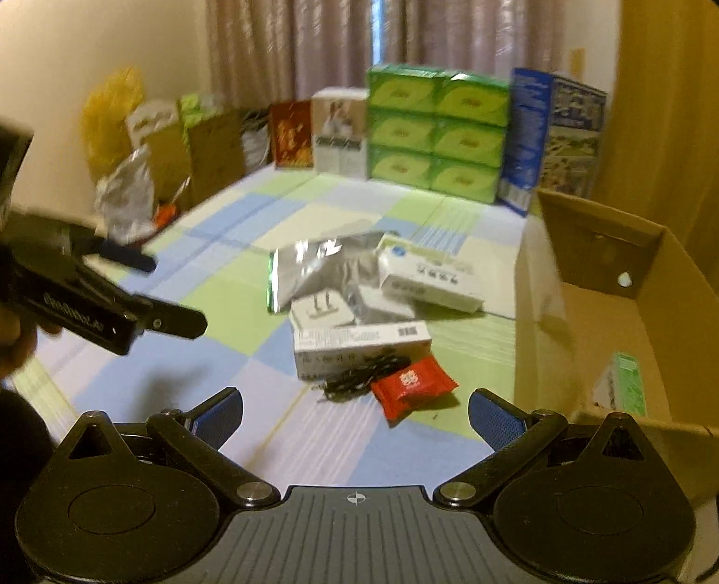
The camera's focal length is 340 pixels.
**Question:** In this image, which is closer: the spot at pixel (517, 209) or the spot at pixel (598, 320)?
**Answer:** Pretty sure it's the spot at pixel (598, 320).

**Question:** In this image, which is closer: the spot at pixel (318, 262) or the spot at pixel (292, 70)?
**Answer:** Pretty sure it's the spot at pixel (318, 262).

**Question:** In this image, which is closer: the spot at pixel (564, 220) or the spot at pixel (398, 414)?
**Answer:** Pretty sure it's the spot at pixel (398, 414).

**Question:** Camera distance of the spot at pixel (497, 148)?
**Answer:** Approximately 548 millimetres.

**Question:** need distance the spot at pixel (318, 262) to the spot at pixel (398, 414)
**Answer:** Just about 197 millimetres.

